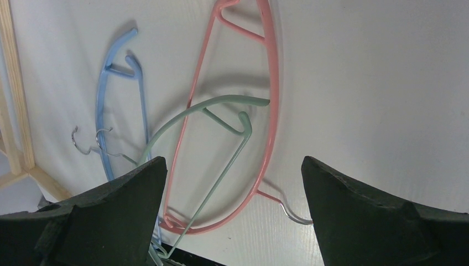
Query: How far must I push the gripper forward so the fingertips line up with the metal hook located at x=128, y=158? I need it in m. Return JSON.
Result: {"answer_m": 0.128}
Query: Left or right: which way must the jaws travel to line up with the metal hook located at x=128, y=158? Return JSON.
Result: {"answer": "left"}
